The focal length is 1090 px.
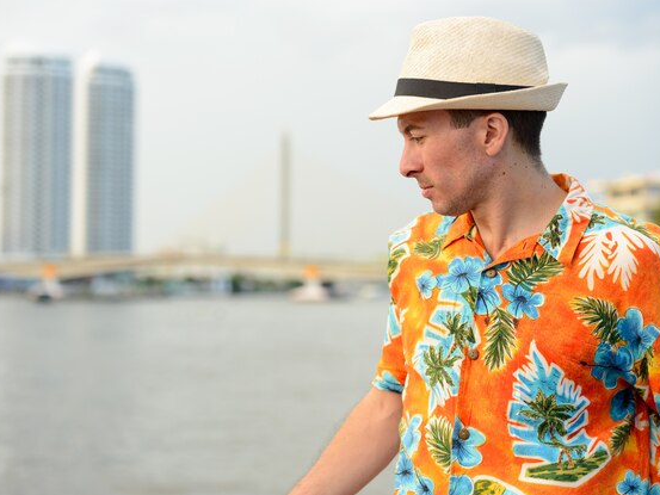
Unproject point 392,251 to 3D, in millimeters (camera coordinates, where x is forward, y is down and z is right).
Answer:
(1076, 4, 61)

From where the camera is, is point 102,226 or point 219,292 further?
point 102,226

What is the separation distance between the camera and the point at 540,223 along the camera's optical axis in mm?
984

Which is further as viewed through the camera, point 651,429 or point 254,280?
point 254,280

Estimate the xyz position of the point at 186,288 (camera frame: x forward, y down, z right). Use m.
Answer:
(57.95, 2.17, -7.64)

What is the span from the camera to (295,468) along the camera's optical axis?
8.86 meters

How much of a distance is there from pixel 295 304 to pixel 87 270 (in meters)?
8.48

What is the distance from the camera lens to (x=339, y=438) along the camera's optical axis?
108cm

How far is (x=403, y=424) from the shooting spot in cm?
103

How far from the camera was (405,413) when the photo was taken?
1.03 m

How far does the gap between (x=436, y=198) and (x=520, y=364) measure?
0.17 metres

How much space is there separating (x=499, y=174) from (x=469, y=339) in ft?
0.49

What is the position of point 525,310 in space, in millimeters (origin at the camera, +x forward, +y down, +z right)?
(935, 54, 168)

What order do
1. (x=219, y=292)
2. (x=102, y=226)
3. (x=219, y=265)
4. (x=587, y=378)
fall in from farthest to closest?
1. (x=102, y=226)
2. (x=219, y=292)
3. (x=219, y=265)
4. (x=587, y=378)

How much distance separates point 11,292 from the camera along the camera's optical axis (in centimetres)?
5801

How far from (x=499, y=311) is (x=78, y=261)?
4395cm

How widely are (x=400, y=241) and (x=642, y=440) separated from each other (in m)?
0.30

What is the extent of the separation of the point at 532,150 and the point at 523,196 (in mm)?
42

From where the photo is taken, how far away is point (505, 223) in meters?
0.99

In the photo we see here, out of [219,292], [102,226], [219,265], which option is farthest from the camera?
[102,226]

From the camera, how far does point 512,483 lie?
93 centimetres

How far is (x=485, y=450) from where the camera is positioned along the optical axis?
37.3 inches
